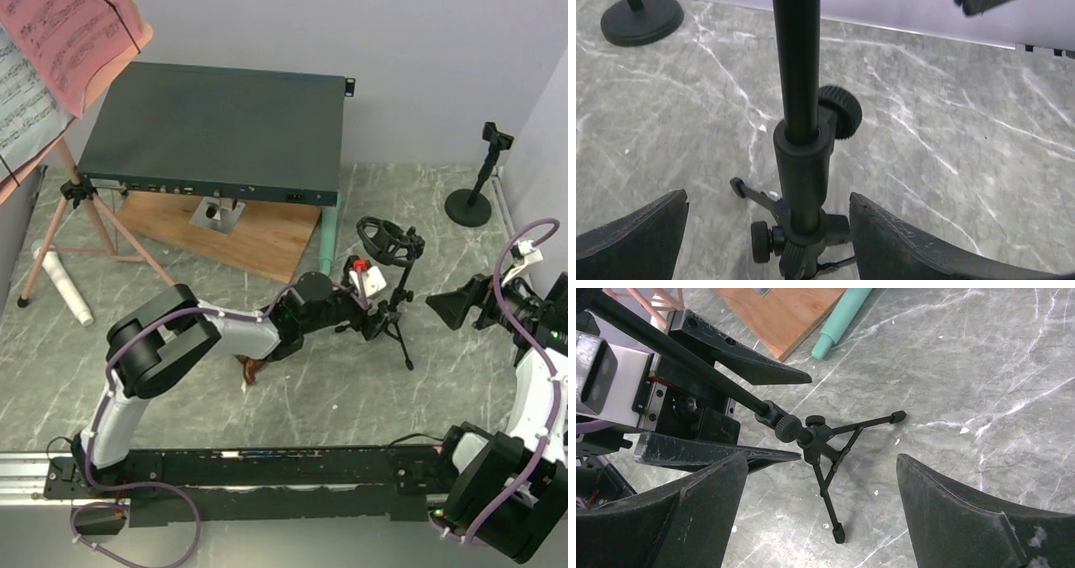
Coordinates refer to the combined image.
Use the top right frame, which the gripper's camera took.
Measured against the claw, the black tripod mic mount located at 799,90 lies right.
